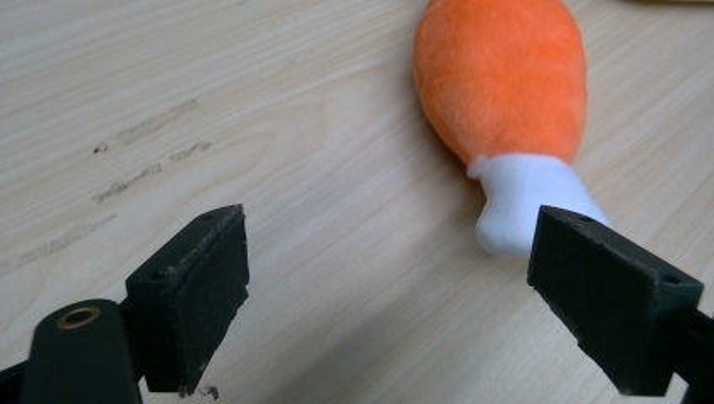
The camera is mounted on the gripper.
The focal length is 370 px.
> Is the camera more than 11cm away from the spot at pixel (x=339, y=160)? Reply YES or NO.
YES
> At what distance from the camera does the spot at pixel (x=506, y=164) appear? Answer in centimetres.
approximately 13.4cm
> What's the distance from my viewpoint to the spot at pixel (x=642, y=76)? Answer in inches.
approximately 8.4in
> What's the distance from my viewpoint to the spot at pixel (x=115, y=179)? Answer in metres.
approximately 0.160m
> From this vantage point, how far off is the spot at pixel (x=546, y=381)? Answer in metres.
approximately 0.135m
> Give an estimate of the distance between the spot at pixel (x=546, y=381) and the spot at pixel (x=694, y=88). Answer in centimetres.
approximately 19.9cm
